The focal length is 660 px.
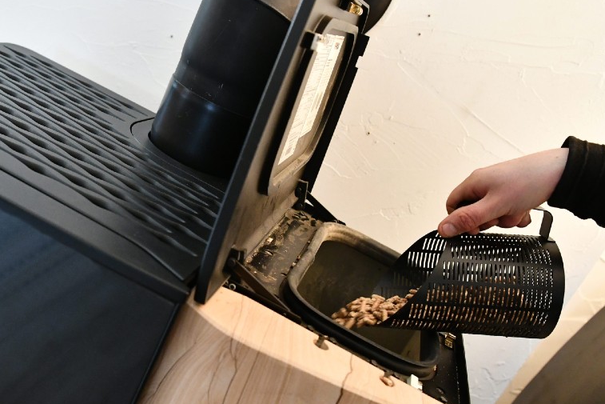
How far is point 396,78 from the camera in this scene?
125cm

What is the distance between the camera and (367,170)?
4.26ft

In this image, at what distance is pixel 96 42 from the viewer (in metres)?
1.37

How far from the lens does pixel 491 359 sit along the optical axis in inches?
54.8

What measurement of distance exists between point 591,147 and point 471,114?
32 centimetres

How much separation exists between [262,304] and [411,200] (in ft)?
2.02

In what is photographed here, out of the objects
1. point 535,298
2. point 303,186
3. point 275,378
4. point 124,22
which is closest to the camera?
point 275,378

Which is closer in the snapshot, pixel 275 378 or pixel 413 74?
pixel 275 378

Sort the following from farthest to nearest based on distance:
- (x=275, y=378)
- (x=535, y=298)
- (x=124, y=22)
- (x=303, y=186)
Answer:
1. (x=124, y=22)
2. (x=303, y=186)
3. (x=535, y=298)
4. (x=275, y=378)

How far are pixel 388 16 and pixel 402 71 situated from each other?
10 cm

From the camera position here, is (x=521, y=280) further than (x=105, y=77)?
No

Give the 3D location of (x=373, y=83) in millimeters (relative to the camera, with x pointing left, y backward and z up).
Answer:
(-130, -1265, 219)

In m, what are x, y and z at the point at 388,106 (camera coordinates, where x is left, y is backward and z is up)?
(-0.16, -1.26, 0.18)

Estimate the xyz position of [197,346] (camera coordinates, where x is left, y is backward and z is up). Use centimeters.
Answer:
(11, -66, -15)

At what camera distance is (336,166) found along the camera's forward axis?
4.31ft

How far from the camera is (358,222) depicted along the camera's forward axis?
1329 millimetres

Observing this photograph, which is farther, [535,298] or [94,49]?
[94,49]

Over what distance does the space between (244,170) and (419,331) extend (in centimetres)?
44

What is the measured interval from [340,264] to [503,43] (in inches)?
19.6

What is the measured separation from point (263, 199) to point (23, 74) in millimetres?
577

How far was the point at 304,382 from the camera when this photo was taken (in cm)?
65

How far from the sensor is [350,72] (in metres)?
1.09

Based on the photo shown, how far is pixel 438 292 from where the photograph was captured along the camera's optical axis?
31.7 inches
